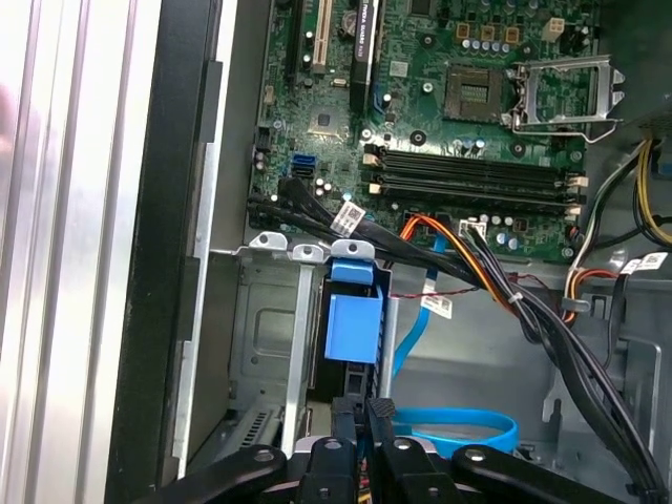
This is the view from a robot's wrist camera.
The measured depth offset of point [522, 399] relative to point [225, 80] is 16.0cm.
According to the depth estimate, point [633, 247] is 31.3cm from the camera.
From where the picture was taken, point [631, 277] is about 24.0cm away.
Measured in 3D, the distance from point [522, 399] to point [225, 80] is 30.5cm.
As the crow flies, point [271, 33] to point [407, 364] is 27.5cm.
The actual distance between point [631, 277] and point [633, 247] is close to 9.4cm.
